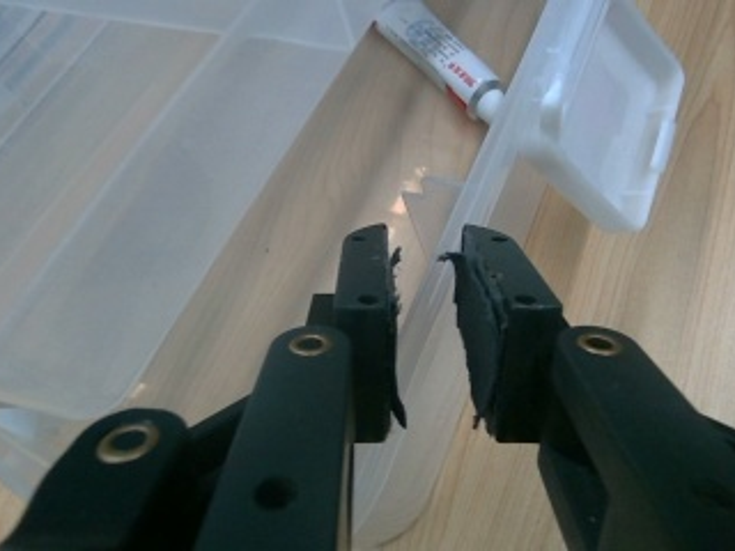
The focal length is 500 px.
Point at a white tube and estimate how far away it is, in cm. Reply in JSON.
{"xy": [414, 28], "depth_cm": 27.0}
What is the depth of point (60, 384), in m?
0.24
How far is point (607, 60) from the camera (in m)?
0.15
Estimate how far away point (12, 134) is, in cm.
33.3
